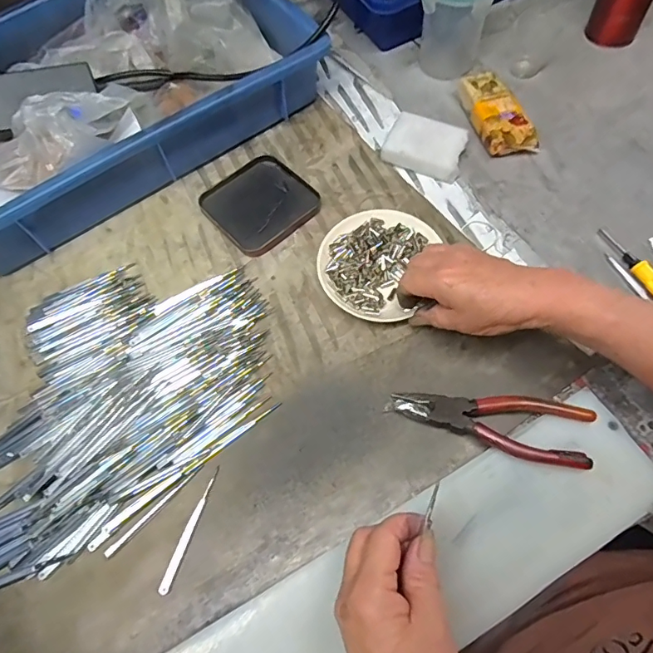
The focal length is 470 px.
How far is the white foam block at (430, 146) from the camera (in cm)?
51.1
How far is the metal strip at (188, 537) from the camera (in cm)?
36.0
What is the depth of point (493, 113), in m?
0.507
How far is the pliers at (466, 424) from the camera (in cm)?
36.8
